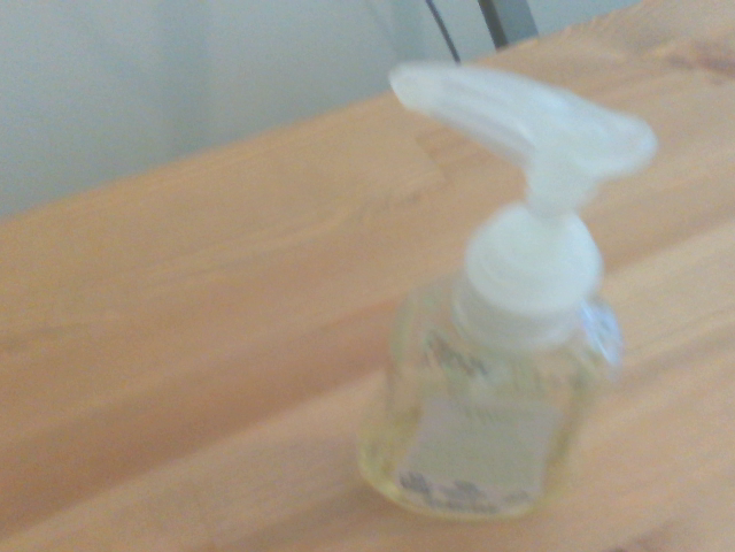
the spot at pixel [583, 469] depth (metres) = 0.255
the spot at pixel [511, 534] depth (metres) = 0.244
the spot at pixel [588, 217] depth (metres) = 0.326
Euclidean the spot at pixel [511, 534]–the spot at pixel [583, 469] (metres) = 0.036
